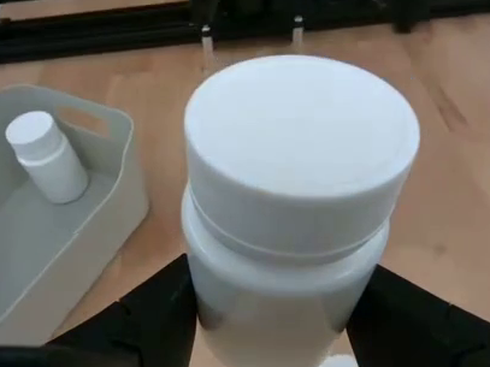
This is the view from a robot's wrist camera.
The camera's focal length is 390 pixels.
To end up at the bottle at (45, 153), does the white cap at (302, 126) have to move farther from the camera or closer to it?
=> farther
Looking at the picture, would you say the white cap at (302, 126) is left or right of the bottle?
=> right
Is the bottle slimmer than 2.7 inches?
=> Yep
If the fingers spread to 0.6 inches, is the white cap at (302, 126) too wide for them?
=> Yep
